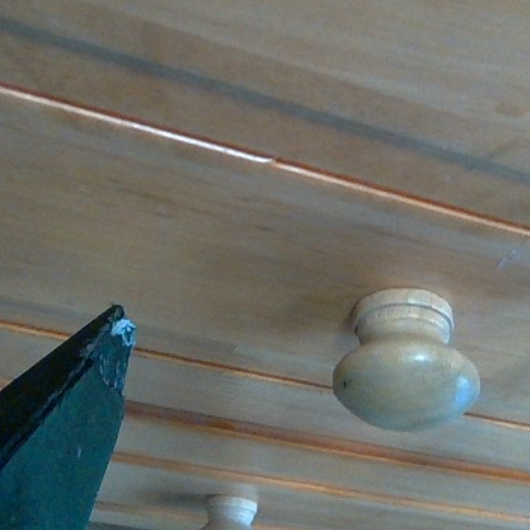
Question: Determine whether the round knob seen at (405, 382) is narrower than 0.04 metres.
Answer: yes

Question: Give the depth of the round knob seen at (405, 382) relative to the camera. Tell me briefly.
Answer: It's 0.098 metres away.

